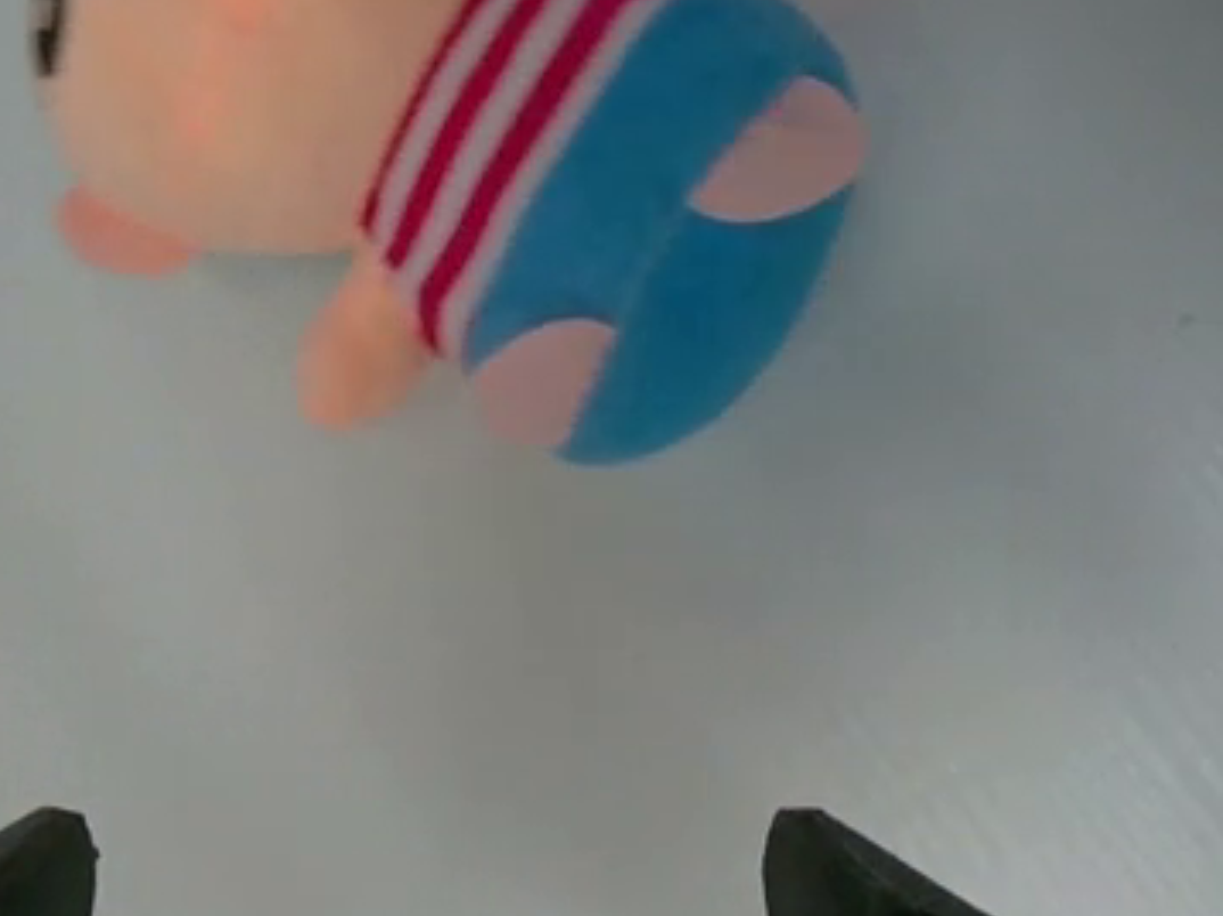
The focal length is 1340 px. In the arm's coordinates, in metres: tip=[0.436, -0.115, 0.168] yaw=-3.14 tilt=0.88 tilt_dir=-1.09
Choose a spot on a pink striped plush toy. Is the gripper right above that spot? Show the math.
Pink striped plush toy: at (428, 52)
Spot straight below the gripper: (775, 673)
Gap right in the image ≈ -0.039 m
Gap up in the image ≈ 0.107 m
Image right, in the arm's axes = (cos(yaw), sin(yaw)) = (cos(-3.14), sin(-3.14)) = (-1.000, -0.002)
Image up, in the arm's axes = (-sin(yaw), cos(yaw)) = (0.002, -1.000)
Move = gap right × image right + gap up × image up = -0.039 × (-1.000, -0.002) + 0.107 × (0.002, -1.000) = (0.039, -0.107) m
Goal = tip + move = (0.436, -0.115) + (0.039, -0.107) = (0.475, -0.222) m
Distance to move = √(0.039² + (-0.107)²) = 0.114 m
Lined up (within 0.02 m)? 0.114 ≥ 0.02, so no
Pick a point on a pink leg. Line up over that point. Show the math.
Pink leg: at (797, 155)
Spot straight below the gripper: (775, 673)
Gap right in the image ≈ 0.016 m
Gap up in the image ≈ 0.089 m
Image right, in the arm's axes = (cos(yaw), sin(yaw)) = (cos(-3.14), sin(-3.14)) = (-1.000, -0.002)
Image up, in the arm's axes = (-sin(yaw), cos(yaw)) = (0.002, -1.000)
Move = gap right × image right + gap up × image up = 0.016 × (-1.000, -0.002) + 0.089 × (0.002, -1.000) = (-0.016, -0.089) m
Goal = tip + move = (0.436, -0.115) + (-0.016, -0.089) = (0.420, -0.204) m
Distance to move = √((-0.016)² + (-0.089)²) = 0.090 m
Lined up to begin with (within 0.02 m)? 0.090 ≥ 0.02, so no
